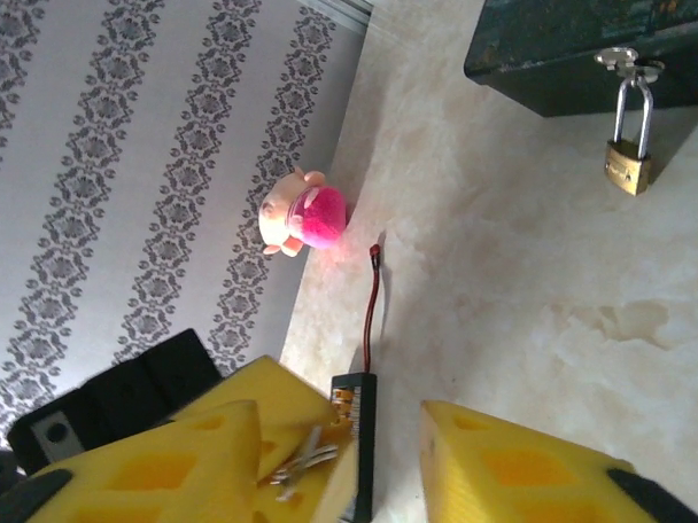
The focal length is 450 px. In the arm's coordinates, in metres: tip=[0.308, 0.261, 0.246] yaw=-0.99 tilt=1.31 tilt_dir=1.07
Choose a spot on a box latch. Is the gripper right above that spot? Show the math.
Box latch: at (618, 59)
Spot straight below the gripper: right of the picture
Gap right in the picture ≈ 0.034 m (measured parallel to the ground, though from here the point appears left of the landing spot)
Gap up in the picture ≈ 0.194 m
Picture right, in the arm's axes = (cos(yaw), sin(yaw)) = (cos(-0.99), sin(-0.99)) = (0.549, -0.836)
Picture up, in the arm's axes = (-sin(yaw), cos(yaw)) = (0.836, 0.549)
Move = gap right × picture right + gap up × picture up = 0.034 × (0.549, -0.836) + 0.194 × (0.836, 0.549) = (0.181, 0.078) m
Goal = tip + move = (0.308, 0.261) + (0.181, 0.078) = (0.489, 0.339) m
Length of the move = √(0.181² + 0.078²) = 0.197 m
Lined up (within 0.02 m)? 0.197 ≥ 0.02, so no
